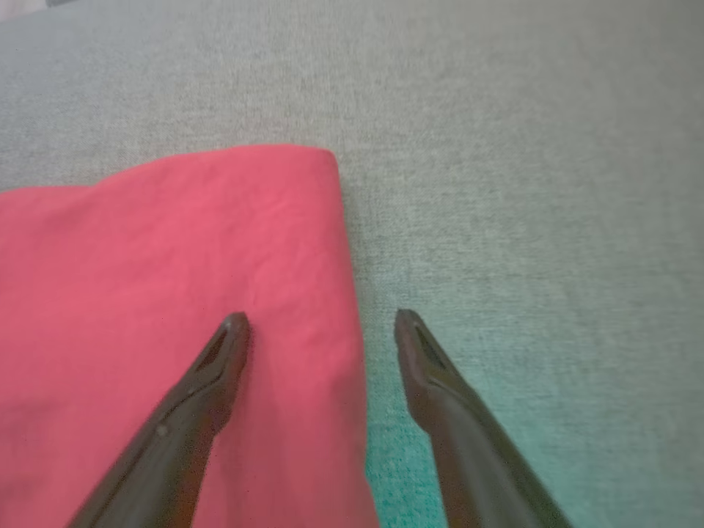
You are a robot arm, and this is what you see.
Looking through the camera, point (x=290, y=438) is about 9.3 centimeters away.
The camera sees point (x=301, y=240) at a depth of 11.8 centimeters.
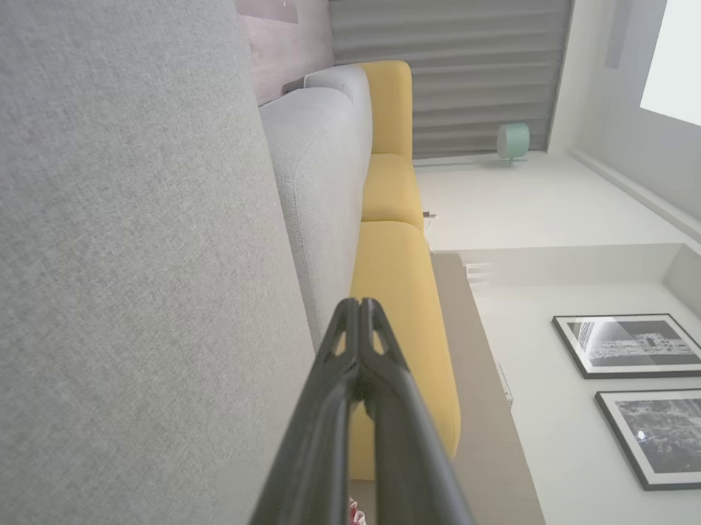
Looking through the camera, point (x=493, y=256) is about 212.1 centimeters away.
The camera sees point (x=669, y=384) at a depth of 148.5 centimeters.
